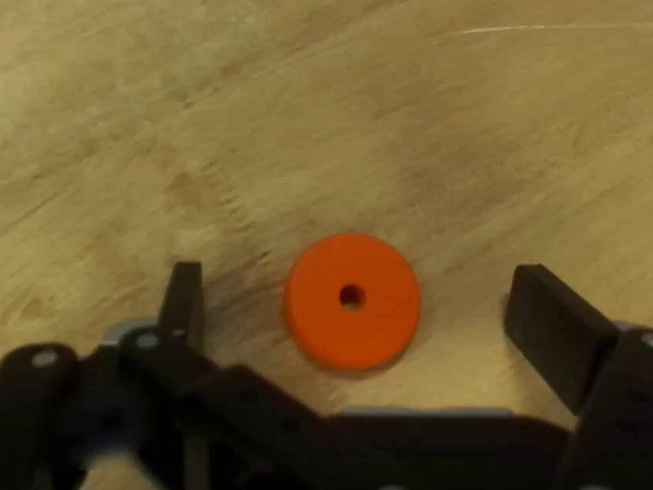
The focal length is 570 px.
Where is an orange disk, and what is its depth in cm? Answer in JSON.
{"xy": [351, 287], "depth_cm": 15.9}
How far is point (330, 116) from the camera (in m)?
0.182
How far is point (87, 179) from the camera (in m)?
0.172
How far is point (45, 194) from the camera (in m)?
0.171
